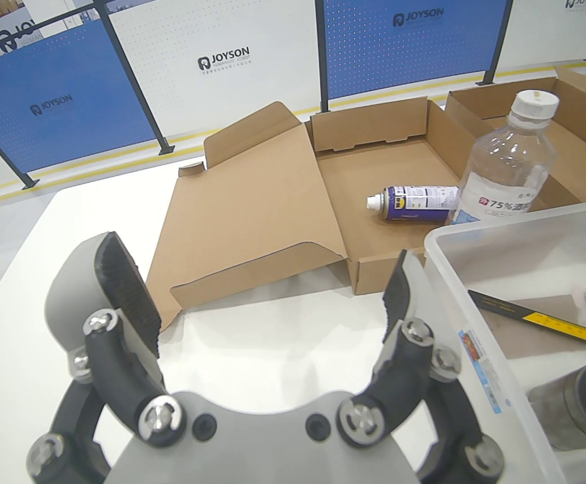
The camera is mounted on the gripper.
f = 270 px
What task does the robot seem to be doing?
Possibly sorting or packing items into boxes.
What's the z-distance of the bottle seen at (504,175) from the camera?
~0.243 meters
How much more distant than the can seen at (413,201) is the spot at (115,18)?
~1.283 meters
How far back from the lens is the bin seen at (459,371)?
~0.085 meters
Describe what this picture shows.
An open gripper is over a white table with open cardboard boxes, a spray can, a clear bottle with a white cap, and a translucent plastic bin holding a few items, with blue and white Joyson panels behind.
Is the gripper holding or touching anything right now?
No, its jaws are open and empty.
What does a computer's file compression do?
It makes files take up less storage space.
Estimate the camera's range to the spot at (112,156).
~2.441 meters
